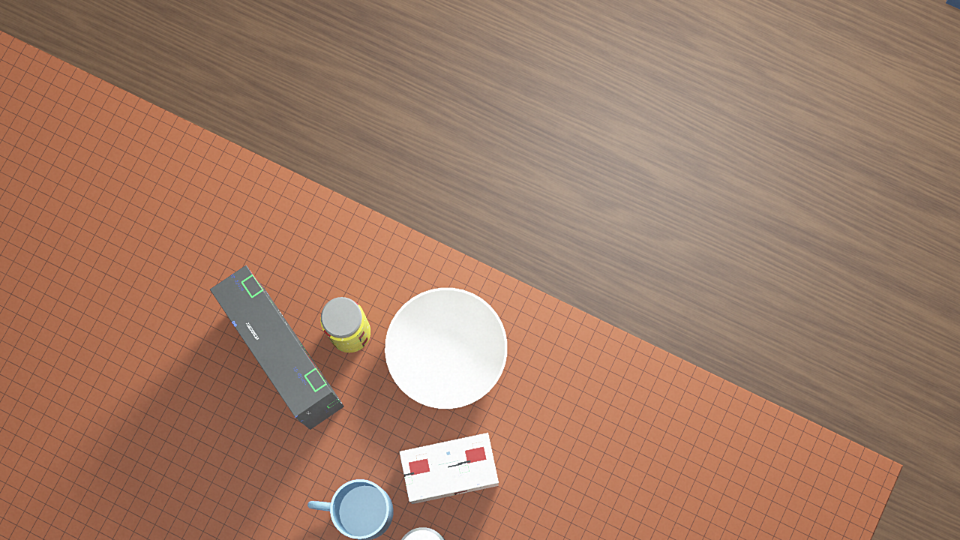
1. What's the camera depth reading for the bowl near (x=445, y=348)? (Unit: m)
2.1 m
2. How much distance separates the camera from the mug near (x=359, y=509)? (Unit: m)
2.0 m
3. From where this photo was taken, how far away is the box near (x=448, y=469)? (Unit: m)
2.0 m
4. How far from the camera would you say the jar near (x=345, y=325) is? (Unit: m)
1.9 m
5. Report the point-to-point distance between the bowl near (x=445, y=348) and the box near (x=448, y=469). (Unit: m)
0.2 m
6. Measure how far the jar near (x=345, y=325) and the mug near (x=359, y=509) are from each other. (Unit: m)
0.3 m
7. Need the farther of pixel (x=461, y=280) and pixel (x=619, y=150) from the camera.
pixel (x=619, y=150)
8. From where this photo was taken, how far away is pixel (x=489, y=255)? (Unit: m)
2.9 m
